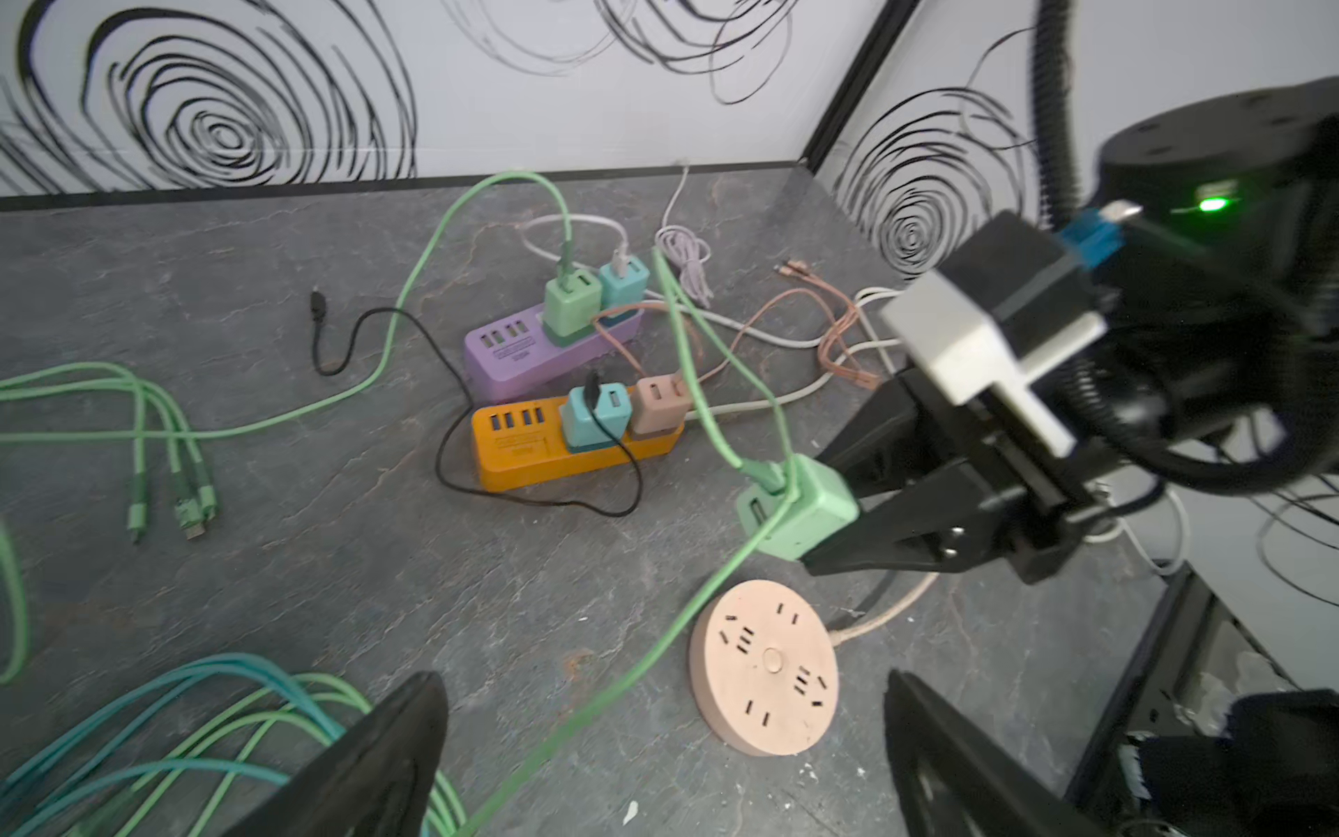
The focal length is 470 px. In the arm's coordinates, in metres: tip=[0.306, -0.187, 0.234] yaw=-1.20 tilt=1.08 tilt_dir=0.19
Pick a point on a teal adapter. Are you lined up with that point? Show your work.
Teal adapter: at (825, 510)
Going straight down, the gripper lands at: (536, 740)
Error right in the image ≈ 0.086 m
Error up in the image ≈ 0.069 m
Image right, in the arm's axes = (cos(yaw), sin(yaw)) = (cos(-1.20), sin(-1.20)) = (0.362, -0.932)
Image up, in the arm's axes = (-sin(yaw), cos(yaw)) = (0.932, 0.362)
Move = error right · image right + error up · image up = 0.086 · (0.362, -0.932) + 0.069 · (0.932, 0.362) = (0.095, -0.055) m
Target = tip + move = (0.306, -0.187) + (0.095, -0.055) = (0.401, -0.242) m
Distance to move = √(0.095² + (-0.055)²) = 0.110 m
Lined up (within 0.02 m)? 0.110 ≥ 0.02, so no
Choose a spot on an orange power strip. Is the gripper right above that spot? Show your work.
Orange power strip: at (523, 455)
Going straight down, the gripper lands at: (536, 740)
Error right in the image ≈ -0.035 m
Error up in the image ≈ 0.156 m
Image right, in the arm's axes = (cos(yaw), sin(yaw)) = (cos(-1.20), sin(-1.20)) = (0.362, -0.932)
Image up, in the arm's axes = (-sin(yaw), cos(yaw)) = (0.932, 0.362)
Move = error right · image right + error up · image up = -0.035 · (0.362, -0.932) + 0.156 · (0.932, 0.362) = (0.133, 0.089) m
Target = tip + move = (0.306, -0.187) + (0.133, 0.089) = (0.439, -0.098) m
Distance to move = √(0.133² + 0.089²) = 0.160 m
Lined up (within 0.02 m)? 0.160 ≥ 0.02, so no
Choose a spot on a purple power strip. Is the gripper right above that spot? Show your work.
Purple power strip: at (513, 358)
Going straight down, the gripper lands at: (536, 740)
Error right in the image ≈ -0.054 m
Error up in the image ≈ 0.232 m
Image right, in the arm's axes = (cos(yaw), sin(yaw)) = (cos(-1.20), sin(-1.20)) = (0.362, -0.932)
Image up, in the arm's axes = (-sin(yaw), cos(yaw)) = (0.932, 0.362)
Move = error right · image right + error up · image up = -0.054 · (0.362, -0.932) + 0.232 · (0.932, 0.362) = (0.197, 0.134) m
Target = tip + move = (0.306, -0.187) + (0.197, 0.134) = (0.503, -0.053) m
Distance to move = √(0.197² + 0.134²) = 0.238 m
Lined up (within 0.02 m)? 0.238 ≥ 0.02, so no
